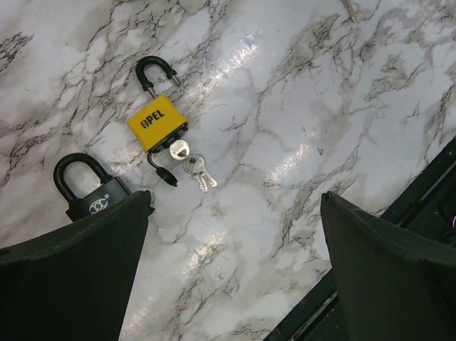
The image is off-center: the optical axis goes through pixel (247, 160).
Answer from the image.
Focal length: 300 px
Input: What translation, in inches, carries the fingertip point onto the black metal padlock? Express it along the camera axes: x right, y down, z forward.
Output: (-4.5, 0.3, 4.6)
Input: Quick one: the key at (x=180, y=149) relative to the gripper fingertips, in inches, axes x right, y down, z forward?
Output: (-2.3, -1.2, 5.3)
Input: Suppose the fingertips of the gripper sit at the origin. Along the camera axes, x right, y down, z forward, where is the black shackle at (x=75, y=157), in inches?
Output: (-5.9, -0.9, 4.7)
